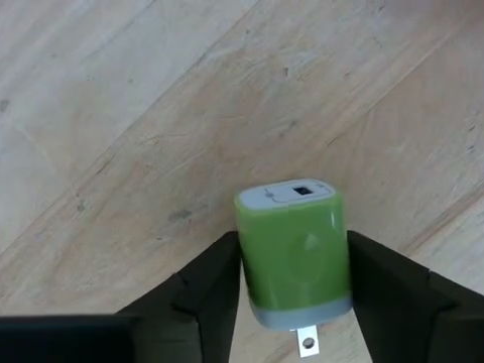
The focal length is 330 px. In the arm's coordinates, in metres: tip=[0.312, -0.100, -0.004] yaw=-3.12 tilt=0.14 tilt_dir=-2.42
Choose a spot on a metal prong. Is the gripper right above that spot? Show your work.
Metal prong: at (309, 348)
Where the gripper would land: (289, 242)
Error right in the picture ≈ 0.007 m
Error up in the picture ≈ -0.038 m
Picture right, in the arm's axes = (cos(yaw), sin(yaw)) = (cos(-3.12), sin(-3.12)) = (-1.000, -0.022)
Picture up, in the arm's axes = (-sin(yaw), cos(yaw)) = (0.022, -1.000)
Move = error right * picture right + error up * picture up = 0.007 * (-1.000, -0.022) + (-0.038) * (0.022, -1.000) = (-0.008, 0.038) m
Goal = tip + move = (0.312, -0.100) + (-0.008, 0.038) = (0.304, -0.062) m
Distance to move = sqrt((-0.008)^2 + 0.038^2) = 0.039 m
Lined up (within 0.02 m)? 0.039 >= 0.02, so no
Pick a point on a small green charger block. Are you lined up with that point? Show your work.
Small green charger block: at (288, 211)
Where the gripper would land: (289, 242)
Error right in the picture ≈ -0.005 m
Error up in the picture ≈ 0.019 m
Picture right, in the arm's axes = (cos(yaw), sin(yaw)) = (cos(-3.12), sin(-3.12)) = (-1.000, -0.022)
Picture up, in the arm's axes = (-sin(yaw), cos(yaw)) = (0.022, -1.000)
Move = error right * picture right + error up * picture up = -0.005 * (-1.000, -0.022) + 0.019 * (0.022, -1.000) = (0.005, -0.019) m
Goal = tip + move = (0.312, -0.100) + (0.005, -0.019) = (0.317, -0.119) m
Distance to move = sqrt(0.005^2 + (-0.019)^2) = 0.01965 m
Lined up (within 0.02 m)? 0.01965 < 0.02, so yes
